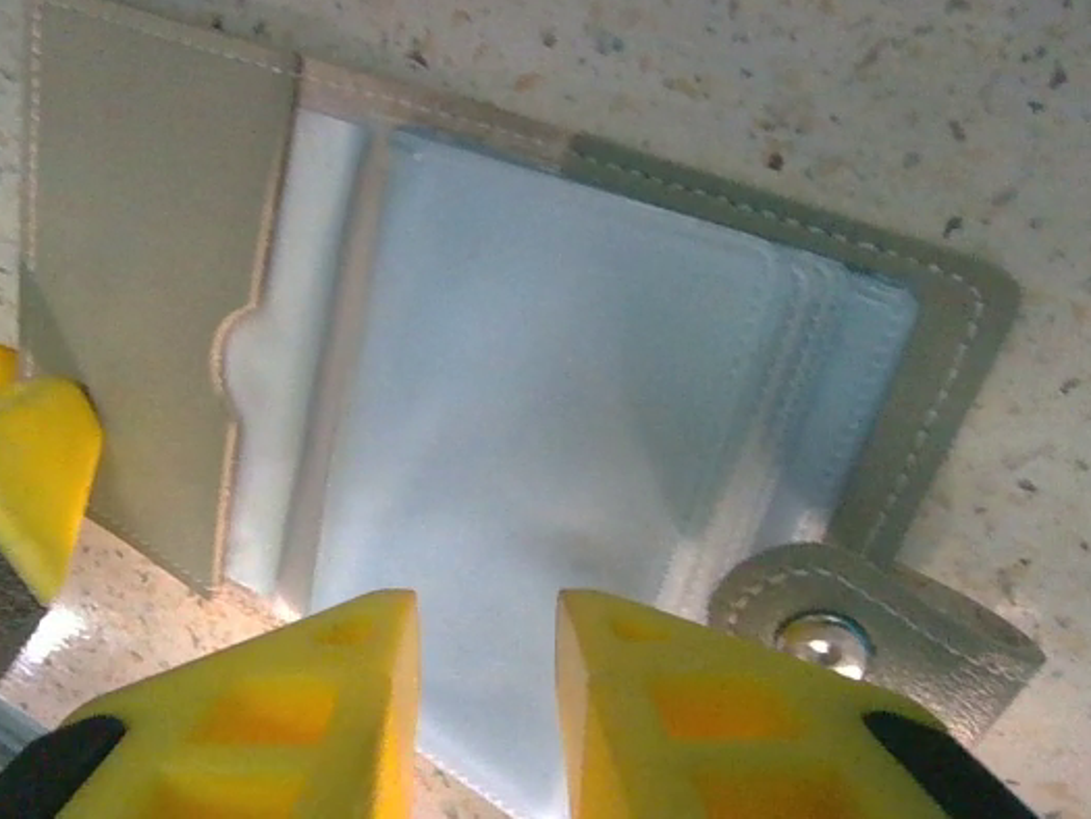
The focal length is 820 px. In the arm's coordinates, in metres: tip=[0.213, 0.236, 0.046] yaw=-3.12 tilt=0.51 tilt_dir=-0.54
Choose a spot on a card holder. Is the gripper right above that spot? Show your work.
Card holder: at (487, 360)
Going straight down, the gripper lands at: (576, 524)
Error right in the image ≈ -0.014 m
Error up in the image ≈ 0.023 m
Image right, in the arm's axes = (cos(yaw), sin(yaw)) = (cos(-3.12), sin(-3.12)) = (-1.000, -0.022)
Image up, in the arm's axes = (-sin(yaw), cos(yaw)) = (0.022, -1.000)
Move = error right × image right + error up × image up = -0.014 × (-1.000, -0.022) + 0.023 × (0.022, -1.000) = (0.015, -0.023) m
New position = tip + move = (0.213, 0.236) + (0.015, -0.023) = (0.228, 0.213) m
Length of the move = √(0.015² + (-0.023)²) = 0.027 m
Lined up (within 0.02 m)? 0.027 ≥ 0.02, so no
